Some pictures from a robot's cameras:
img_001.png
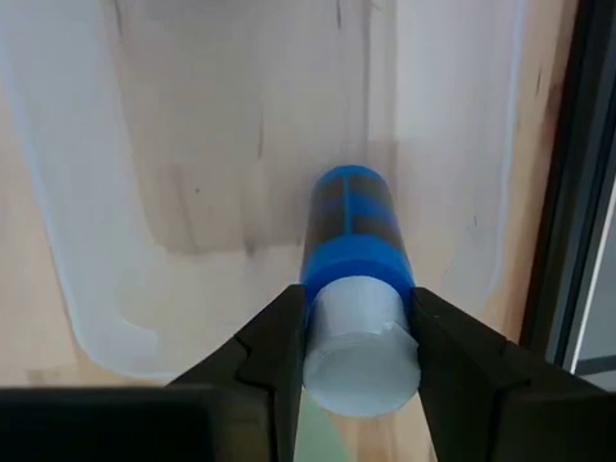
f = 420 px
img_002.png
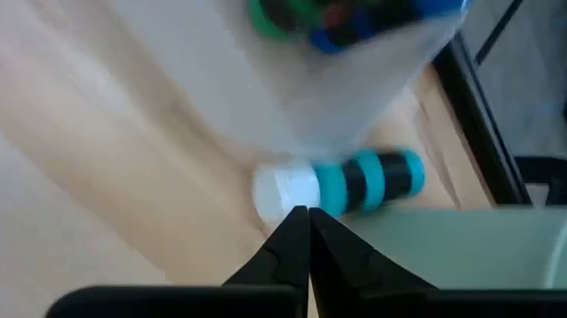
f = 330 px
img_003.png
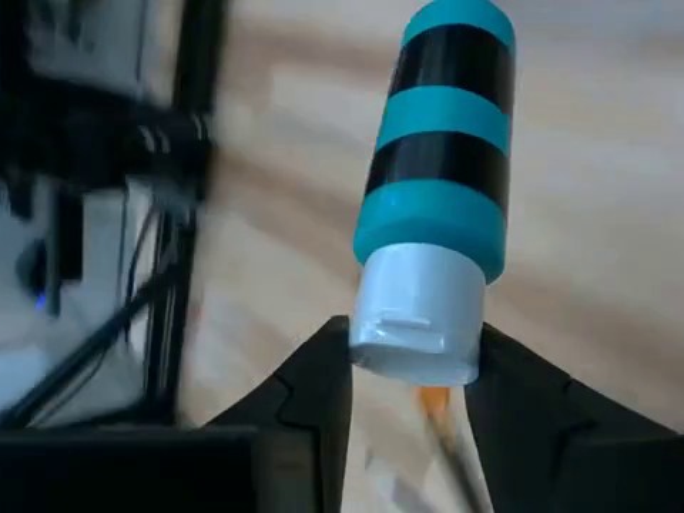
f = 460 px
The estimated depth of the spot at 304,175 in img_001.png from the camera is 17.7 cm.
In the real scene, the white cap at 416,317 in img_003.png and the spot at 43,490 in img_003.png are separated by 5.9 cm, point to point.
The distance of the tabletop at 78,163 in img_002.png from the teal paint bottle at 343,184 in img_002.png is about 12.1 cm.
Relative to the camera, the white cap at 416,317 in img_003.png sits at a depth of 8.3 cm.
